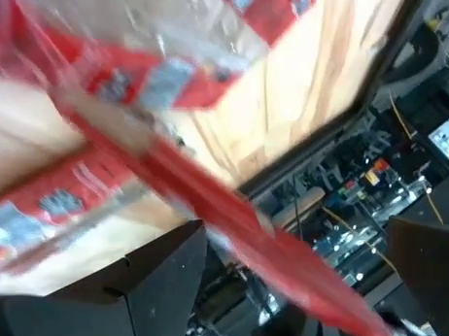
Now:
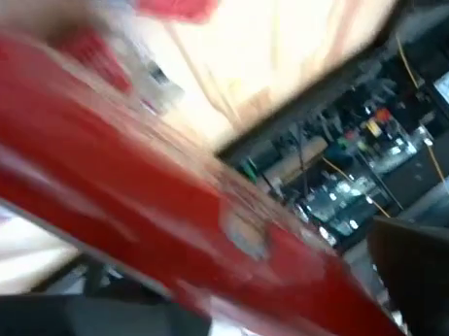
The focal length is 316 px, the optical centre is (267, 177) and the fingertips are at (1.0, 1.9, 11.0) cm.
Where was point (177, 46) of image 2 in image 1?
[194, 124]
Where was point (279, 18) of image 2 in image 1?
[268, 96]
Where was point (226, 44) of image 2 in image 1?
[229, 118]
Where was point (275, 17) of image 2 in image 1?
[265, 96]
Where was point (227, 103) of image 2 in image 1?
[230, 161]
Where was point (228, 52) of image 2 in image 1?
[230, 123]
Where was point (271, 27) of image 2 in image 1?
[262, 102]
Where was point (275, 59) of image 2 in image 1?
[267, 125]
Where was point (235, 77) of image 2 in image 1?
[236, 140]
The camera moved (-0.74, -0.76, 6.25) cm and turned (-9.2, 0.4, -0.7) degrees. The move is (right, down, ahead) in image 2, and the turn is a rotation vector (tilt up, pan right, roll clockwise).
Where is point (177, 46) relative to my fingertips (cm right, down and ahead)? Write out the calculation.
Match in image 1: (194, 124)
Lens distortion: small
Corrected for the turn = (194, 124) rotated by (9.2, -0.4, 0.7) degrees = (190, 69)
Shift in y = 69 − 46 = 23 px
Pixels from centre = 69 − 177 = -108 px
Depth = (focal length × move down − pixels from centre × move ahead) / shift = (316 × (-0.76) − (-108) × 6.25) / 23 = (-240.16 − (-675)) / 23 = 434.84 / 23 = 18.9 cm
Right of the camera ≈ -5.4 cm
Down from the camera ≈ -8.0 cm
From the fingertips = (right, down, depth) − fingertips = (-5.4, -8.0, 18.9) − (1.0, 1.9, 11.0) = (-6.4, -9.9, 7.9) cm
Would closing now pinch that exact spot? no
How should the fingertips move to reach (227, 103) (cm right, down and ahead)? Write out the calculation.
Match in image 1: (230, 161)
Lens distortion: small
Corrected for the turn = (230, 161) rotated by (9.2, -0.4, 0.7) degrees = (227, 109)
Shift in y = 109 − 103 = 6 px, too small to triangulate
Estimated depth ≈ 32.6 cm
Right of the camera = (x − centre x) × depth / focal length = (227 − 267) × 32.6 / 316 = -4.1 cm
Down from the camera = (y − centre y) × depth / focal length = (103 − 177) × 32.6 / 316 = -7.6 cm
From the fingertips = (right, down, depth) − fingertips = (-4.1, -7.6, 32.6) − (1.0, 1.9, 11.0) = (-5.1, -9.5, 21.6) cm
Would closing now pinch that exact spot? no
